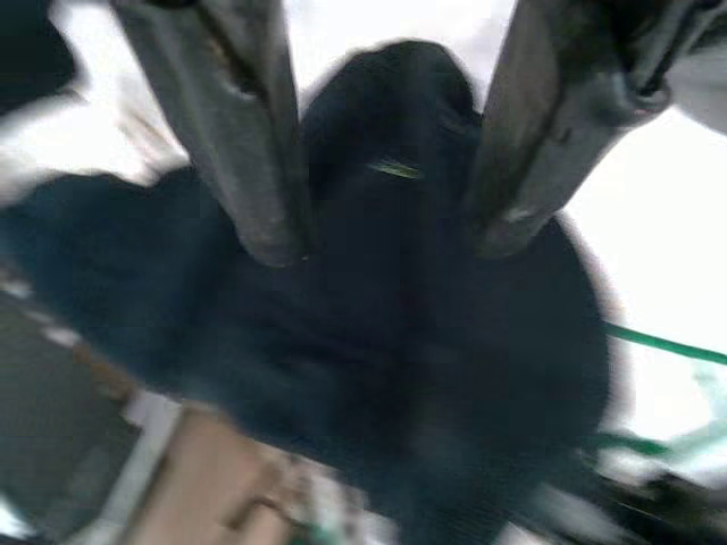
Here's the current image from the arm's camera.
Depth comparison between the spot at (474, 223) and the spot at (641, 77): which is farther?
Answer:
the spot at (474, 223)
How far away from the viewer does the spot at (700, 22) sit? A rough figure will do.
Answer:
about 6 centimeters
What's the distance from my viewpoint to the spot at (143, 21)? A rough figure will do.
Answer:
about 6 centimeters
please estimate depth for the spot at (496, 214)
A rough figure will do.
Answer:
about 8 centimeters
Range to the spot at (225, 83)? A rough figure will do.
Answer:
about 7 centimeters
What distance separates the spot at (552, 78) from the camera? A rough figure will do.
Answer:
about 7 centimeters
